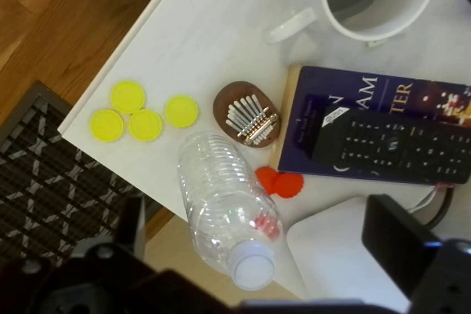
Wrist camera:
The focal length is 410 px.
Which is the far one, the remote or the bottle?
It's the remote.
Tell me the distance from the camera to the thumb piano.
38.3 cm.
How far does the thumb piano at (247, 115) sit from the remote at (401, 143)?
About 14.1 cm apart.
How big is the thumb piano along its longest side?
7.3 cm, roughly.
To pick up the thumb piano, how wide is it across?
Around 5.1 cm across.
Find the distance between the book and the camera.
It's roughly 37.3 cm from the lens.
